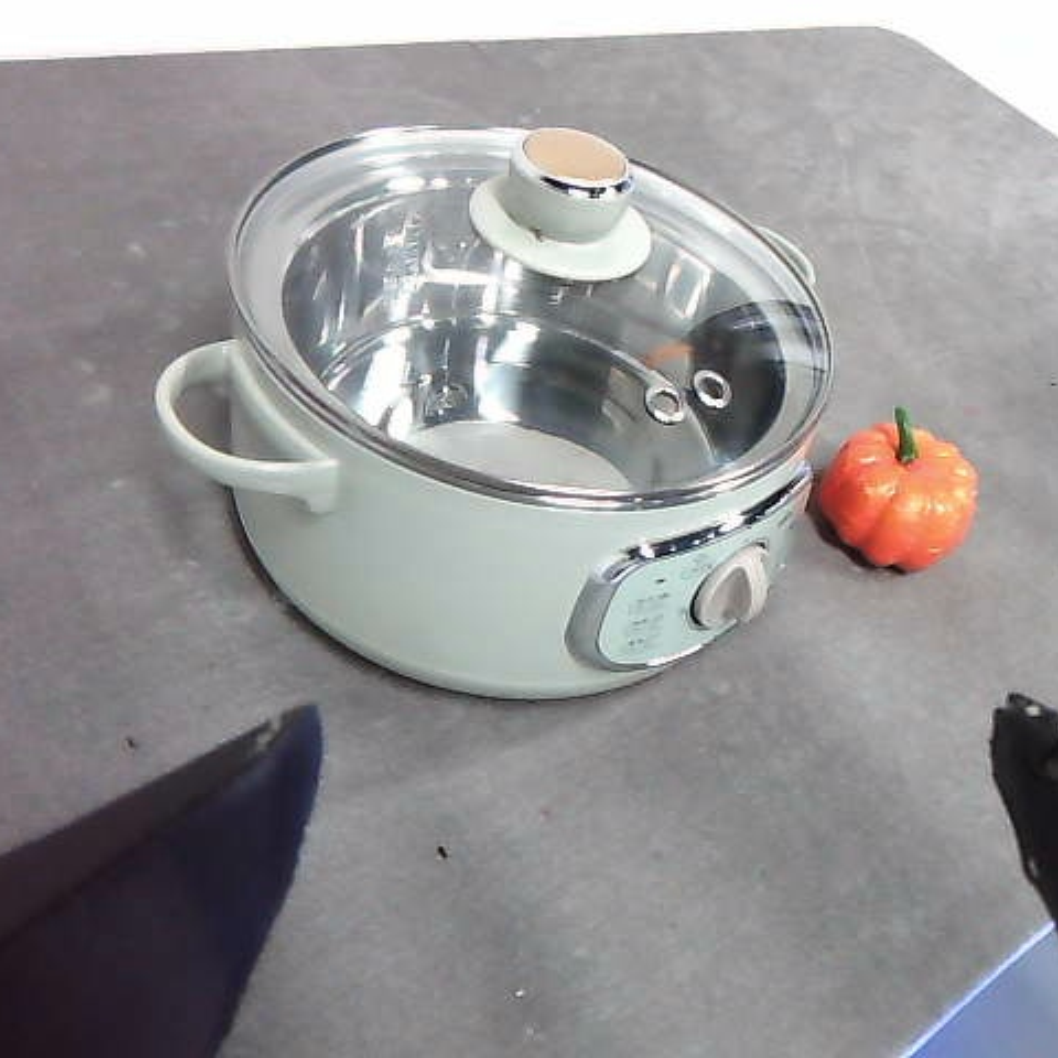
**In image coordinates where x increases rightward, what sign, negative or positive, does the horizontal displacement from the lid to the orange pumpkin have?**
Positive

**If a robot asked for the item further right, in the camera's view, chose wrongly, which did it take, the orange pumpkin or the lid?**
The lid

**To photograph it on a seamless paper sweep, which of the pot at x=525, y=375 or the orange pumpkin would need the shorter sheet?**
The orange pumpkin

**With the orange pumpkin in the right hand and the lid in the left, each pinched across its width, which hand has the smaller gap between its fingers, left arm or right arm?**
Right arm

